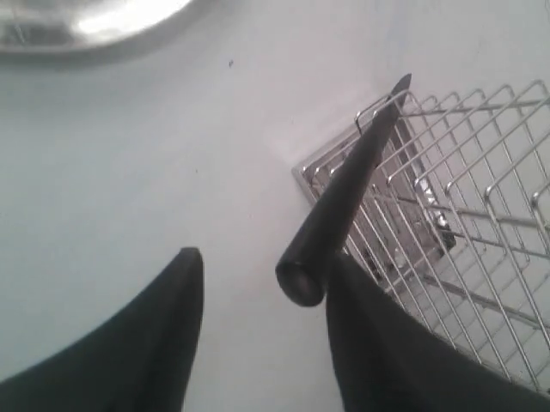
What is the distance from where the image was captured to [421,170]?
362mm

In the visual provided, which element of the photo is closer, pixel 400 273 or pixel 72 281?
pixel 72 281

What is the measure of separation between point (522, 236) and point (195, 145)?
0.332 meters

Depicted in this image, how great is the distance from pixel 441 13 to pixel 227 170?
0.781 feet

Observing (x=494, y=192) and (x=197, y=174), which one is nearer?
(x=197, y=174)

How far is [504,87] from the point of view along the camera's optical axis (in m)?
0.405

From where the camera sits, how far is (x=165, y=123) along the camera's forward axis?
0.275m

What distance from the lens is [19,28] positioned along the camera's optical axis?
23.2 centimetres

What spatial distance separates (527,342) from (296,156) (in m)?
0.312

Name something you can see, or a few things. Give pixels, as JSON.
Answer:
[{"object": "knife", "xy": [344, 193]}]

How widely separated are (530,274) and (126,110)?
1.324ft

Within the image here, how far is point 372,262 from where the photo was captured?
341 mm

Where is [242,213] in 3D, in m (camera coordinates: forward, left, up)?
(0.301, 0.022, -0.020)

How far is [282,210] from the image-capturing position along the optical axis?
1.032 ft

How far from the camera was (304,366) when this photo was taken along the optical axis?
32.6 cm

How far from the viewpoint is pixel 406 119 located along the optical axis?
35.2cm

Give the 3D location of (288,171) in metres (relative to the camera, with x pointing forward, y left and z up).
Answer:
(0.315, -0.011, 0.011)

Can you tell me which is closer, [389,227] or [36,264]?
[36,264]
